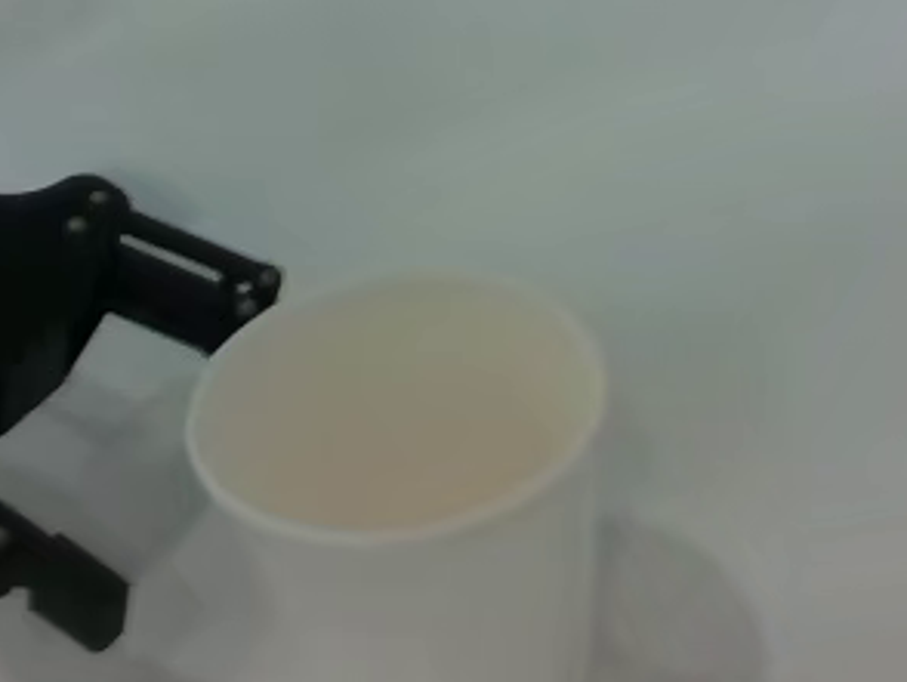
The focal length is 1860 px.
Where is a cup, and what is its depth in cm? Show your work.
Location: (393, 430)
Endpoints: (236, 520), (593, 540)
Size in the image = √((593 − 236)² + (540 − 520)²) = 358 px
Physical size ≈ 6.7 cm
Depth = focal length × physical size ÷ size in the image = 1860 × 6.7 ÷ 358 = 34.8 cm
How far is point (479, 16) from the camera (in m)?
0.607
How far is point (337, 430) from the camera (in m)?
0.372
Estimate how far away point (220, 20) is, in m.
0.630
